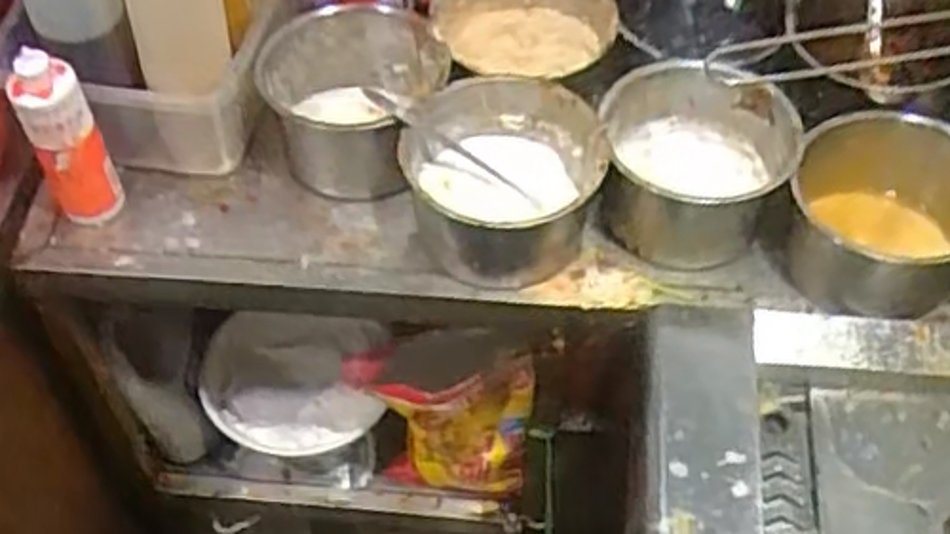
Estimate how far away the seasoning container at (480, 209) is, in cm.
87.1
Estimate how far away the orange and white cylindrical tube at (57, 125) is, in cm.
86.2
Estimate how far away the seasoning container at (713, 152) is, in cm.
88.2
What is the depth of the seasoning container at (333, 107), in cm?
93.7
